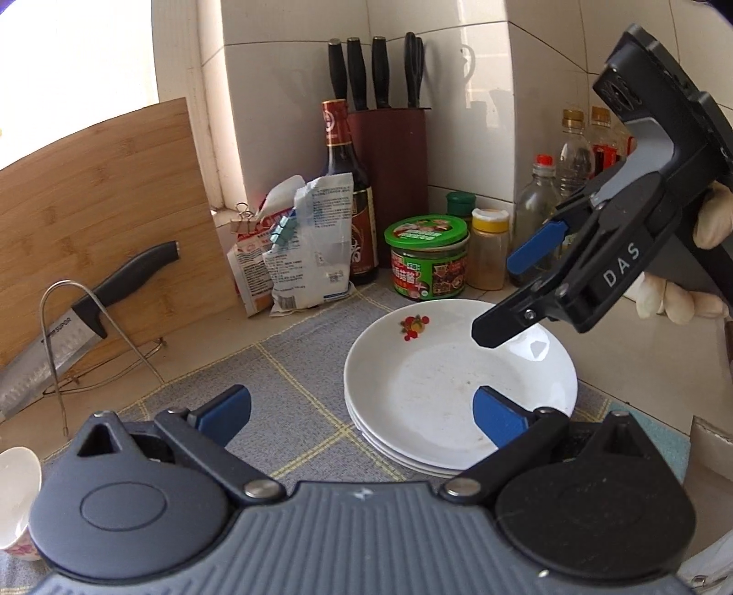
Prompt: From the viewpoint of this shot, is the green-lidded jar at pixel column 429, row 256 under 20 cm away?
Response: no

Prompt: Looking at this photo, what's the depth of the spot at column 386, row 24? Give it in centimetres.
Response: 40.4 cm

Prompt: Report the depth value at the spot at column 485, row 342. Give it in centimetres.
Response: 17.1 cm

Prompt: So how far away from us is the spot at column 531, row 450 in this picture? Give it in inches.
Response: 2.8 in

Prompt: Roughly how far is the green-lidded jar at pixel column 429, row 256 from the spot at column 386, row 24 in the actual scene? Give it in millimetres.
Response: 394 mm

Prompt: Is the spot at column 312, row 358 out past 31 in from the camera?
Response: no

